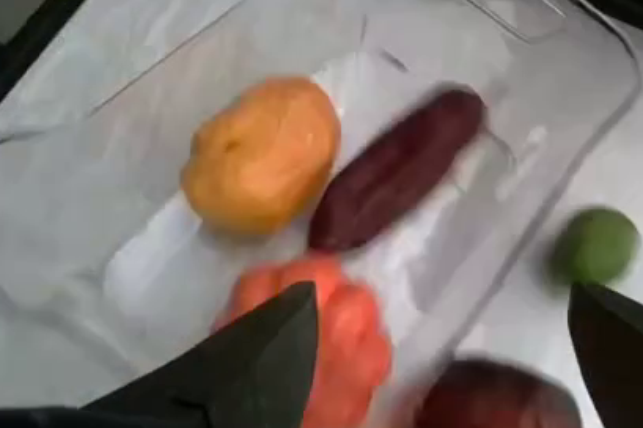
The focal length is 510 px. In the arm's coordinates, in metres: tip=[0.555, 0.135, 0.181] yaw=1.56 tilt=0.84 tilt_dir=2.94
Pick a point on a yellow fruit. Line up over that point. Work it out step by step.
Yellow fruit: at (257, 169)
Where the gripper would land: (374, 377)
Offset right in the picture ≈ -0.053 m
Offset up in the picture ≈ 0.083 m
Picture right, in the arm's axes = (cos(yaw), sin(yaw)) = (cos(1.56), sin(1.56)) = (0.011, 1.000)
Picture up, in the arm's axes = (-sin(yaw), cos(yaw)) = (-1.000, 0.011)
Move = offset right × picture right + offset up × picture up = -0.053 × (0.011, 1.000) + 0.083 × (-1.000, 0.011) = (-0.084, -0.052) m
New position = tip + move = (0.555, 0.135) + (-0.084, -0.052) = (0.471, 0.083) m
Length of the move = √((-0.084)² + (-0.052)²) = 0.099 m
Lined up before the move (within 0.02 m)? 0.099 ≥ 0.02, so no
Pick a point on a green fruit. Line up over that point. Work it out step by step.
Green fruit: at (596, 246)
Where the gripper would land: (374, 377)
Offset right in the picture ≈ 0.124 m
Offset up in the picture ≈ 0.076 m
Picture right, in the arm's axes = (cos(yaw), sin(yaw)) = (cos(1.56), sin(1.56)) = (0.011, 1.000)
Picture up, in the arm's axes = (-sin(yaw), cos(yaw)) = (-1.000, 0.011)
Move = offset right × picture right + offset up × picture up = 0.124 × (0.011, 1.000) + 0.076 × (-1.000, 0.011) = (-0.075, 0.125) m
New position = tip + move = (0.555, 0.135) + (-0.075, 0.125) = (0.480, 0.260) m
Length of the move = √((-0.075)² + 0.125²) = 0.146 m
Lined up before the move (within 0.02 m)? 0.146 ≥ 0.02, so no
